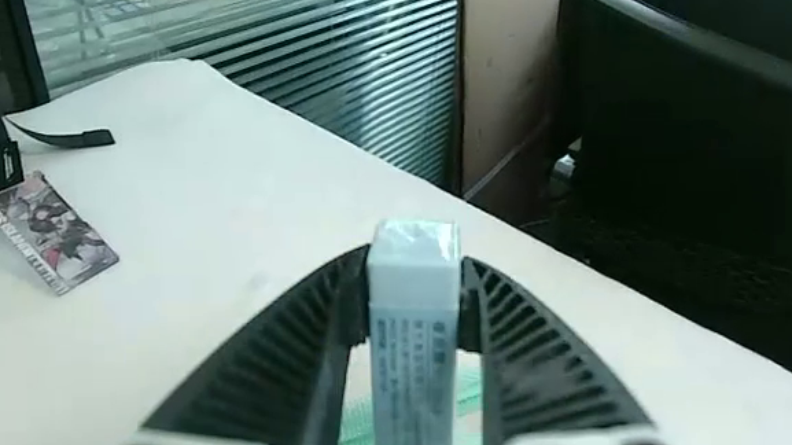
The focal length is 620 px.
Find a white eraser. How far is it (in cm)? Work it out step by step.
Location: (413, 368)
Edge pixels: (371, 359), (456, 359)
Size in pixels = 456 - 371 = 85 px
Real size ~ 1.7 cm
Depth = focal length * real size / size in pixels = 620 * 1.7 / 85 = 12.4 cm
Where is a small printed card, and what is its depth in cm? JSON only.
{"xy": [52, 230], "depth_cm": 47.0}
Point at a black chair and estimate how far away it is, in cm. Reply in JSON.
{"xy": [697, 114], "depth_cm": 61.0}
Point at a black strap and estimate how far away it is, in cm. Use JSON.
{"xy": [91, 139], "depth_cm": 59.3}
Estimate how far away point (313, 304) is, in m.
0.110
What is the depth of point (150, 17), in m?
0.746
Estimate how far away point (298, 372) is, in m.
0.093
